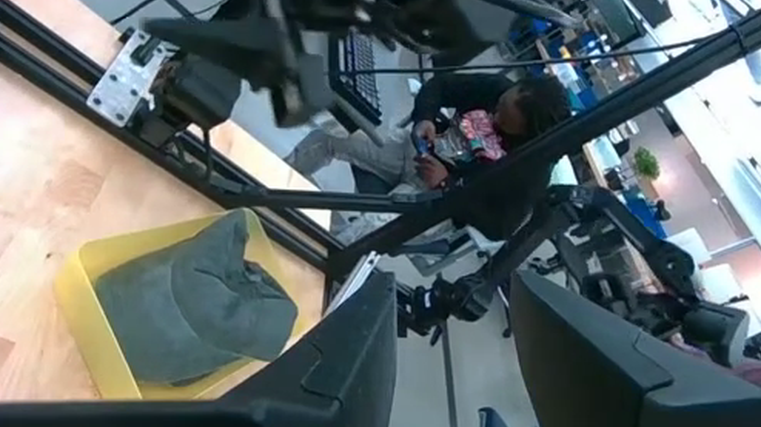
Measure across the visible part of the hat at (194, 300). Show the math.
Actual size: about 14.7 cm
Endpoints: (169, 247), (226, 365)
Size in pixels = sqrt((226 - 169)^2 + (365 - 247)^2) = 131 px
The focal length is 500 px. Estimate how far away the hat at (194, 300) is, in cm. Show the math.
Depth = focal length * actual size / size in pixels = 500 * 14.7 / 131 = 56.1 cm
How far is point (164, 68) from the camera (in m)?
0.666
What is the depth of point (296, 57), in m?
0.306
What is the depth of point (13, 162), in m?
0.516
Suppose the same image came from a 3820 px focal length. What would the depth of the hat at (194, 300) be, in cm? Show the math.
Depth = focal length * actual size / size in pixels = 3820 * 14.7 / 131 = 428.7 cm
